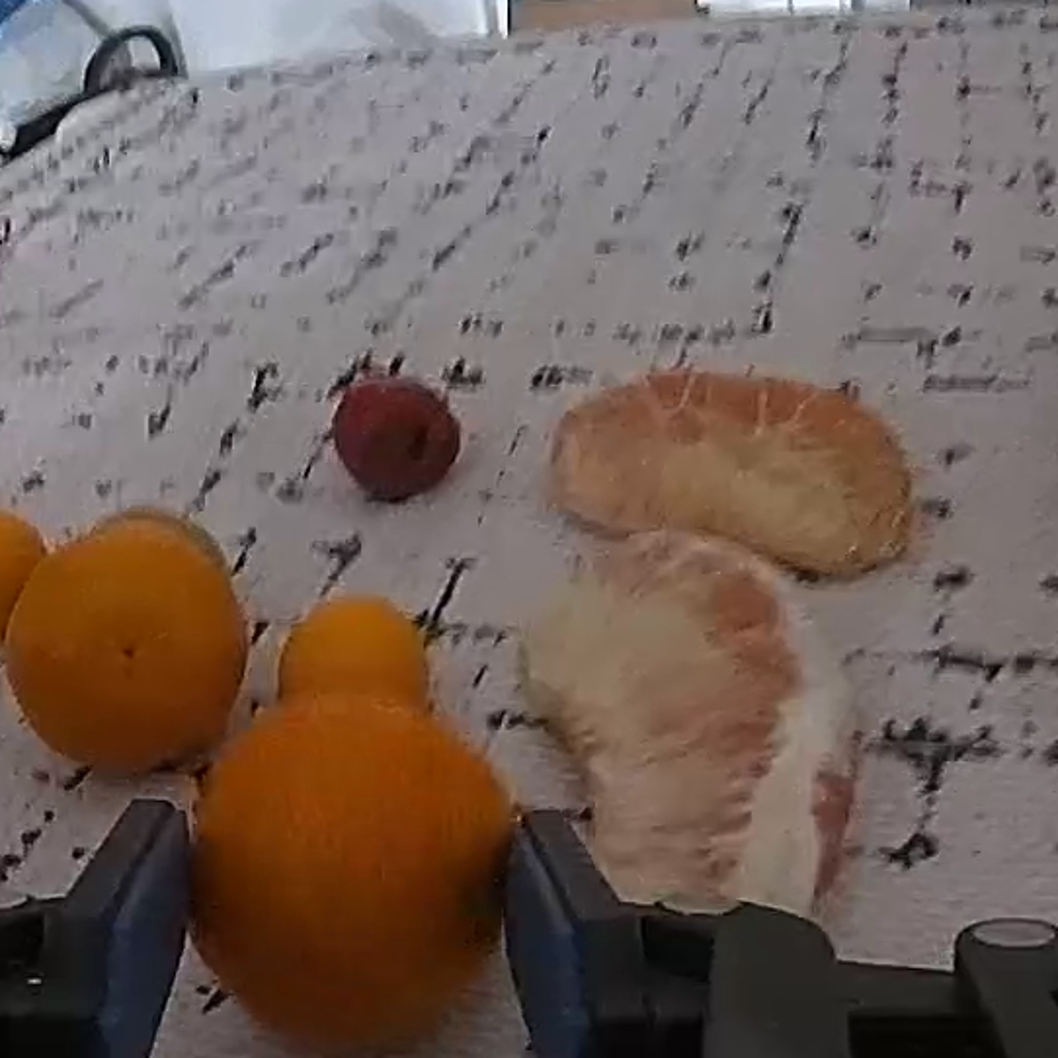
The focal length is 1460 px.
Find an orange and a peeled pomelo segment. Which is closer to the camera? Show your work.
Orange: pixel (352, 834), depth ≈ 13.2 cm
Peeled pomelo segment: pixel (678, 666), depth ≈ 20.5 cm
Comparison: 13.2 < 20.5
Closer: orange
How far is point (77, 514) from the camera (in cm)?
31.6
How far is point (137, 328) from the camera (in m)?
0.380
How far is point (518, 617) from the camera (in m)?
0.250
